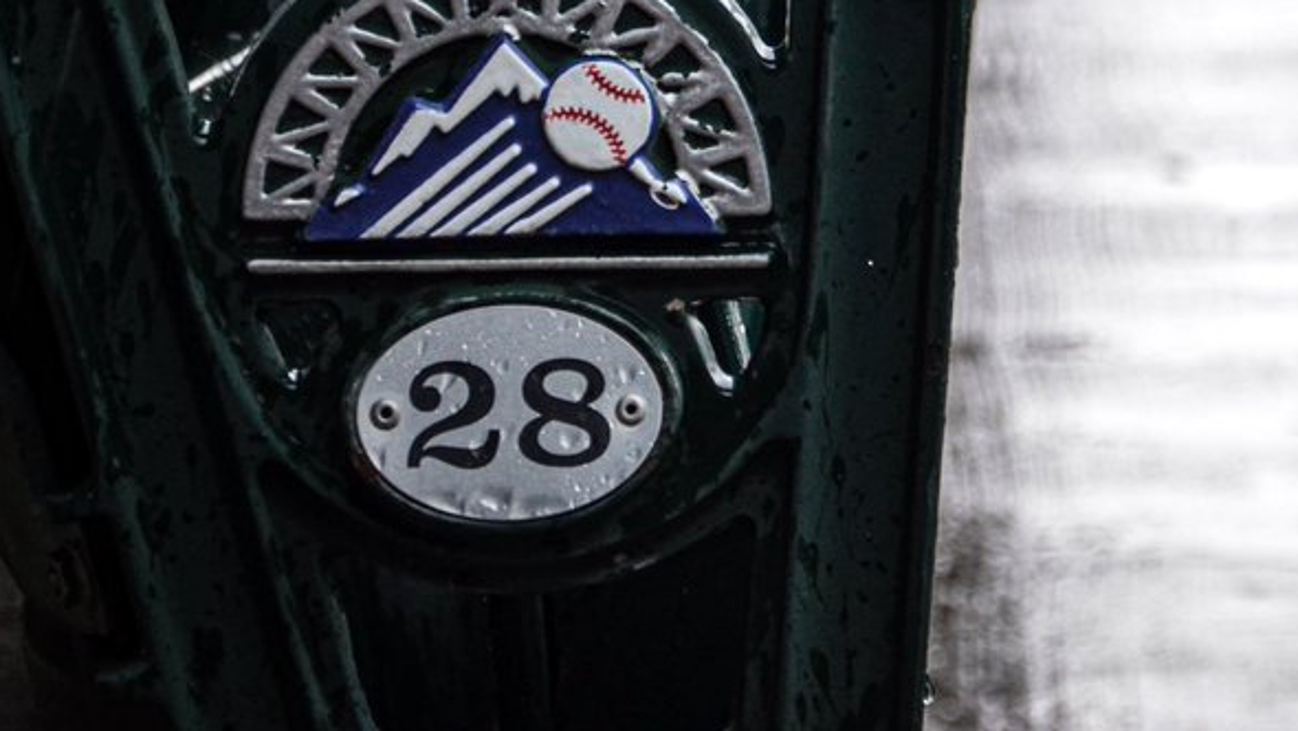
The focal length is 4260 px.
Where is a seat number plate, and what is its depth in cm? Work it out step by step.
Position in the image: (507, 412)
Opposite edges: (355, 423), (663, 404)
Apparent size = sqrt((663 - 355)^2 + (423 - 404)^2) = 309 px
Real size: about 7.0 cm
Distance = focal length * real size / apparent size = 4260 * 7.0 / 309 = 96.5 cm
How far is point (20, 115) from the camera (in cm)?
94.4
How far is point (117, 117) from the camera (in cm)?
95.0
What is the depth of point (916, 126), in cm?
95.7
